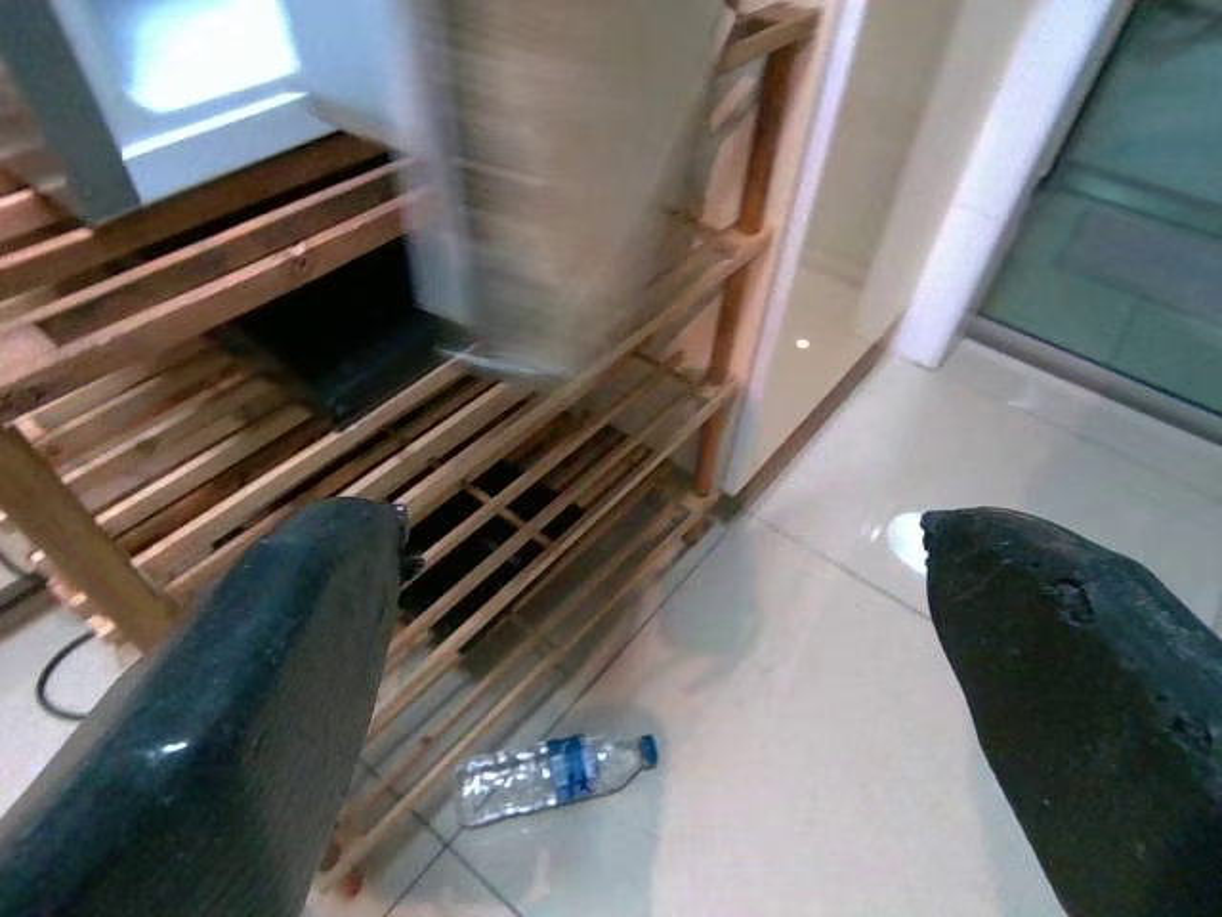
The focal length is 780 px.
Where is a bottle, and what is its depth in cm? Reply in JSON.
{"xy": [552, 772], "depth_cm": 77.3}
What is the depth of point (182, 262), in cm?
29.5
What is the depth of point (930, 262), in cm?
115.6
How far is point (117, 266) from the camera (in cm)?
32.7
